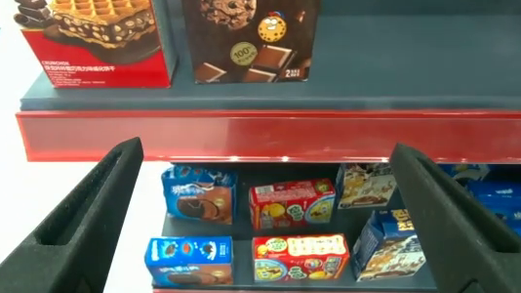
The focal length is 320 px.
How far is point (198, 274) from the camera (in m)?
0.490
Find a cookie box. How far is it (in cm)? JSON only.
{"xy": [294, 258], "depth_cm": 48.2}
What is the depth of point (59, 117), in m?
0.228
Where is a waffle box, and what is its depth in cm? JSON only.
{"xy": [97, 32], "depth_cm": 20.8}
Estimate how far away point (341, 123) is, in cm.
22.9
